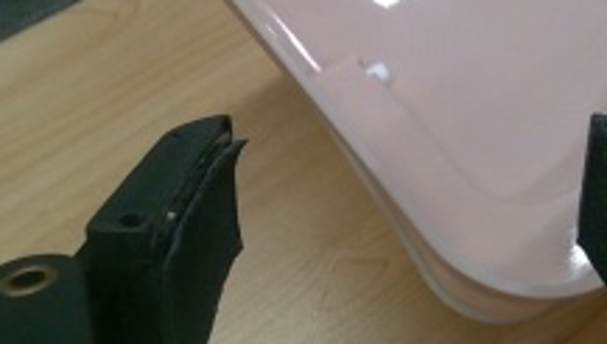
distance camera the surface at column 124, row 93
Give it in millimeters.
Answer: From where the picture was taken, the surface at column 124, row 93 is about 276mm away.
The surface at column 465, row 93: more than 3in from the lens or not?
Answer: yes
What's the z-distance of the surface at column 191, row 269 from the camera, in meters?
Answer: Relative to the camera, the surface at column 191, row 269 sits at a depth of 0.080m.
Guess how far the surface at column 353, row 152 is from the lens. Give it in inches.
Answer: Relative to the camera, the surface at column 353, row 152 sits at a depth of 5.4in.
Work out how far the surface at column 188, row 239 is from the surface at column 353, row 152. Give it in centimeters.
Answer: Measured in 3D, the distance from the surface at column 188, row 239 to the surface at column 353, row 152 is 6.6cm.
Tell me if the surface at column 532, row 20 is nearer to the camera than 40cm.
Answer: yes
